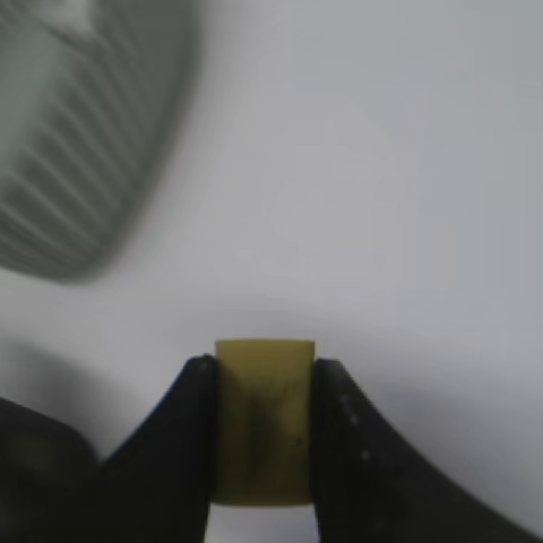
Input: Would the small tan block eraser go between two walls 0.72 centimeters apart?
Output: No.
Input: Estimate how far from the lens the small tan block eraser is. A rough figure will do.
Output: 11 centimeters.
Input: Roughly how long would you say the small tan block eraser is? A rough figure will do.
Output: 3 centimeters.
